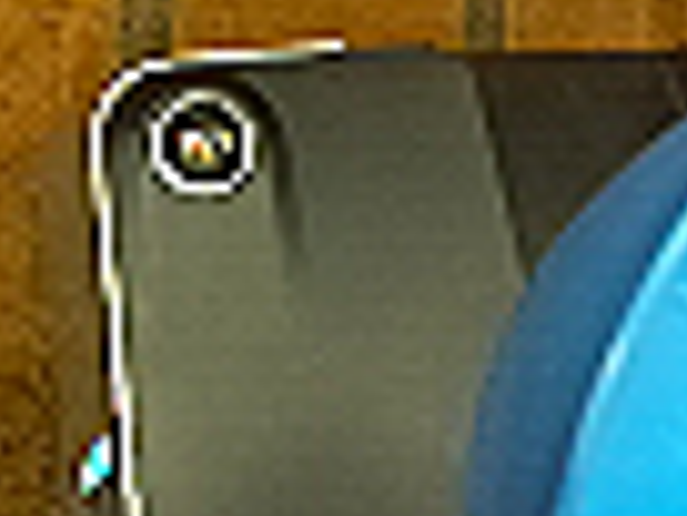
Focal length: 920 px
Measured from the camera, the closer of the point at (x=156, y=187) and the point at (x=550, y=369) is the point at (x=550, y=369).
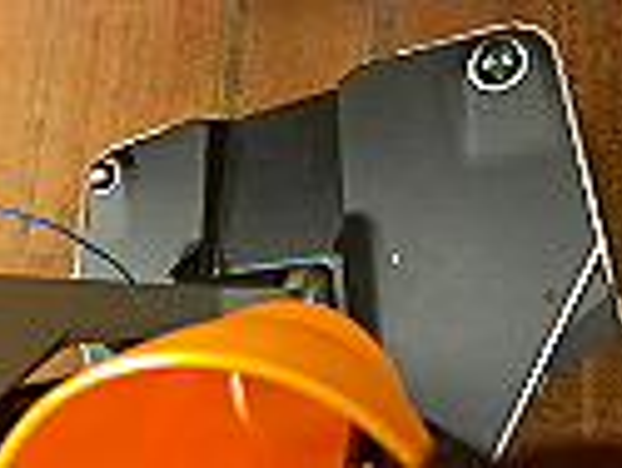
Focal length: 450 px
Measured from the camera, the closer of the point at (x=435, y=266) and the orange bowl at (x=216, y=400) is the orange bowl at (x=216, y=400).
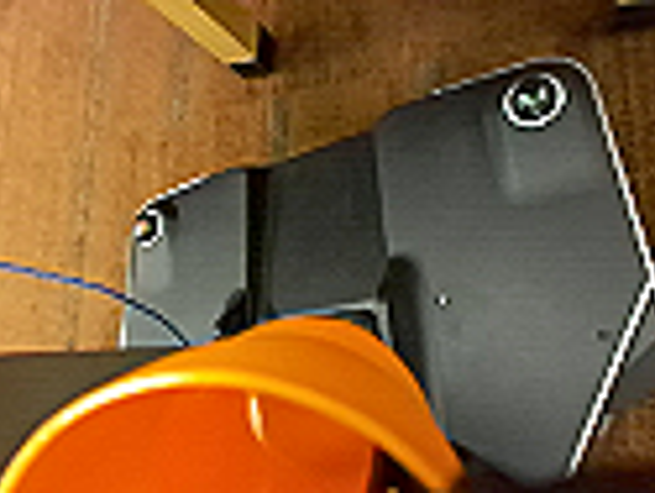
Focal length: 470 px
Measured from the camera, the closer of the point at (x=7, y=259) and the point at (x=233, y=107) is the point at (x=233, y=107).
